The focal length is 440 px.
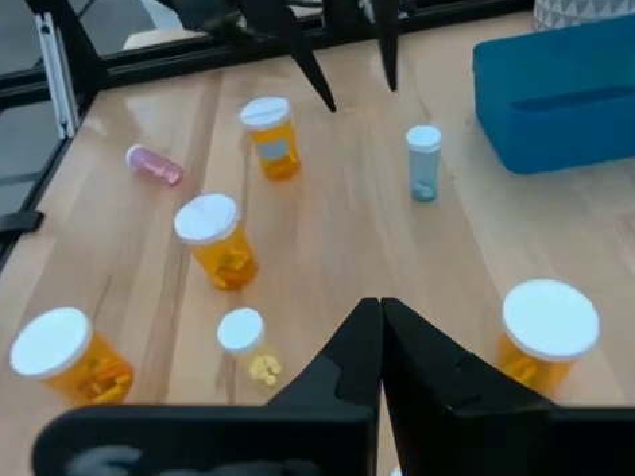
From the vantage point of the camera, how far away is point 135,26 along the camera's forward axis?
10.047 feet

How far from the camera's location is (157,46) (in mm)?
651

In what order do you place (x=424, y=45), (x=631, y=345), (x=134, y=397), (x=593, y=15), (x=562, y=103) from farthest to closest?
(x=424, y=45) → (x=593, y=15) → (x=562, y=103) → (x=134, y=397) → (x=631, y=345)

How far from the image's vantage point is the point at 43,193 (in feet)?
1.58

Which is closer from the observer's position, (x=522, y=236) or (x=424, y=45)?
(x=522, y=236)

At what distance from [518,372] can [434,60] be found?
411mm

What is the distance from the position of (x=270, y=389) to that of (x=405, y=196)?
19.7 centimetres

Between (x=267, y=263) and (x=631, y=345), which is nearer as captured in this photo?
(x=631, y=345)

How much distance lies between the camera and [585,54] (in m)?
0.41

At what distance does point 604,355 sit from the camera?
25.7 centimetres

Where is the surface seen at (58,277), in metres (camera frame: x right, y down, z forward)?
(-0.227, 0.034, 0.391)

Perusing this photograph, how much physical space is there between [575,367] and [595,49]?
0.32m

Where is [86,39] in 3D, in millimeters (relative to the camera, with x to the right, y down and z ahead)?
(-307, -264, 591)

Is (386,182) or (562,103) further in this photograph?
(562,103)

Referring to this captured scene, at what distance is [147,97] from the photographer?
59.1cm

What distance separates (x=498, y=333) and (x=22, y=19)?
4.22 metres

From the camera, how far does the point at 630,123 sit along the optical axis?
331 millimetres

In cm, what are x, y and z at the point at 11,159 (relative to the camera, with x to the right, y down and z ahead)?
(-155.4, -39.8, 226.7)

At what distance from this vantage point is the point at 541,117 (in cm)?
32.4

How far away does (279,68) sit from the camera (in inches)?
22.86

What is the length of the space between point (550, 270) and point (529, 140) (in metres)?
0.11

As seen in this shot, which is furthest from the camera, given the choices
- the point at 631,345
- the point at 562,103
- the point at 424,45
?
the point at 424,45

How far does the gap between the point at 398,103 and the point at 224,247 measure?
276mm
